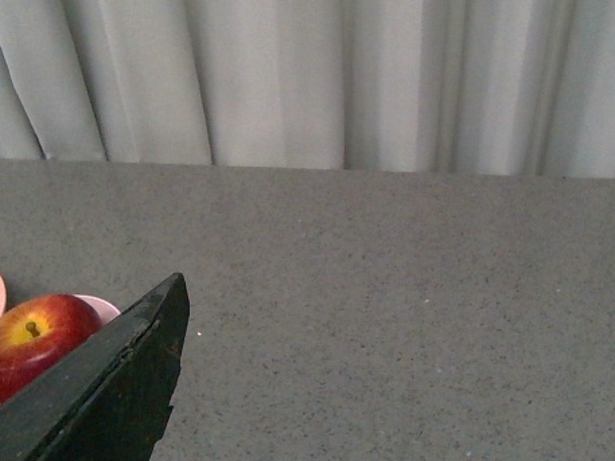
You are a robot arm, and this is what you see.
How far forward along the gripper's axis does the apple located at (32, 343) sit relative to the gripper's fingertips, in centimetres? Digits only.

17

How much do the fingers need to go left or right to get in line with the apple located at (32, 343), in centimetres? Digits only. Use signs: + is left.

+22

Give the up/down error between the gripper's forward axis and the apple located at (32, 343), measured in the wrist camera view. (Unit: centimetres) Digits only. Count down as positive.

+21

